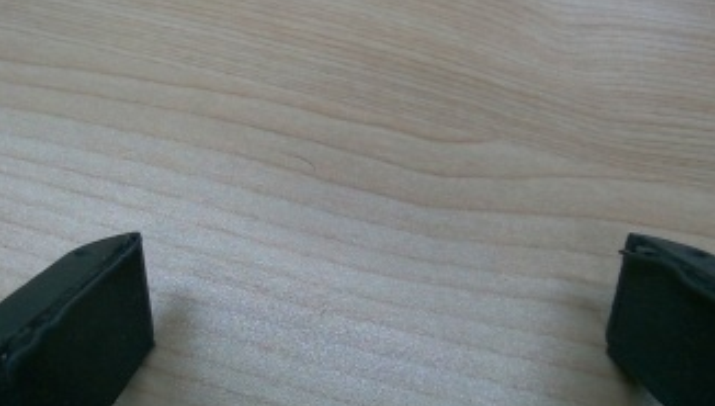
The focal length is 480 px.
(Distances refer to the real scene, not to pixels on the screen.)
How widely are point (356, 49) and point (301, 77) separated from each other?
0.018 metres

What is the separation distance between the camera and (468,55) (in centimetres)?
13.2

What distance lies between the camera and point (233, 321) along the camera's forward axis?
0.095 m

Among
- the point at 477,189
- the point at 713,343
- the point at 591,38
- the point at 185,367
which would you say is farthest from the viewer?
the point at 591,38

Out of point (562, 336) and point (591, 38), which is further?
point (591, 38)

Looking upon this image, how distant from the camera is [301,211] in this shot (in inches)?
4.24

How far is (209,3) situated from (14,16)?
0.056 m

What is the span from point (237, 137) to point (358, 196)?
0.034 meters

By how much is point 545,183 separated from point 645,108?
0.038 m

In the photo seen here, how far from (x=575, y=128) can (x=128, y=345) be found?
0.111 meters

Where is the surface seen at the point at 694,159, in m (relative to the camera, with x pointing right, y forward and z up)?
(0.081, 0.119, 0.011)

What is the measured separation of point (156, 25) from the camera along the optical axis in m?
0.135

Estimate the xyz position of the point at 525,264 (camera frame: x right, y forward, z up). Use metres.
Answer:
(0.036, 0.104, -0.013)

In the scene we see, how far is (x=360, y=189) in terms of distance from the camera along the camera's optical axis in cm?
11.1

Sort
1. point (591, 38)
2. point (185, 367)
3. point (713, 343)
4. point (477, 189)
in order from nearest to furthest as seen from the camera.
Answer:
1. point (713, 343)
2. point (185, 367)
3. point (477, 189)
4. point (591, 38)

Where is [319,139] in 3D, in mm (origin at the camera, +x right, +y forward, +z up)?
(-10, 117, 16)

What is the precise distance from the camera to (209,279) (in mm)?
99

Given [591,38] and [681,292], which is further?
[591,38]

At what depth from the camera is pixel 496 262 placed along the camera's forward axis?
103 millimetres

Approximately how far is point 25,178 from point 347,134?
7.8 cm

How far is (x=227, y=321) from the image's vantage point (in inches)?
3.74

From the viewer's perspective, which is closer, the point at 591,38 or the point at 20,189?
the point at 20,189

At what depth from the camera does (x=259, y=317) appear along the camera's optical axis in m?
0.096
